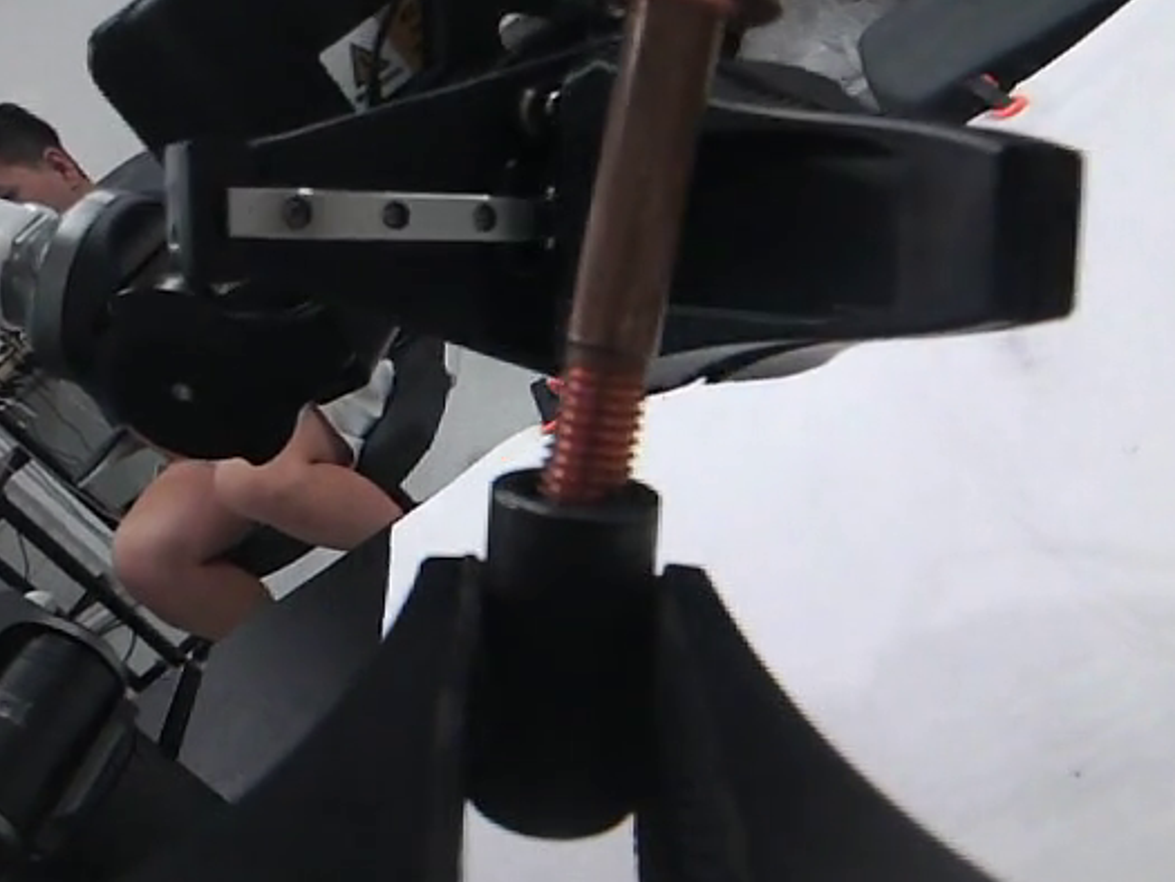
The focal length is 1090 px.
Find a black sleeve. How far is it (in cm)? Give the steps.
Position in the image: (560, 639)
Edges: (556, 838), (563, 507)
Size in the image = sqrt((563 - 556)^2 + (838 - 507)^2) = 331 px
True size ≈ 3.5 cm
Distance = focal length * true size / size in the image = 1090 * 3.5 / 331 = 11.5 cm
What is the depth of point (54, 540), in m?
2.58
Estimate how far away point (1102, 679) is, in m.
0.32
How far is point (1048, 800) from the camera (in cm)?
30.7
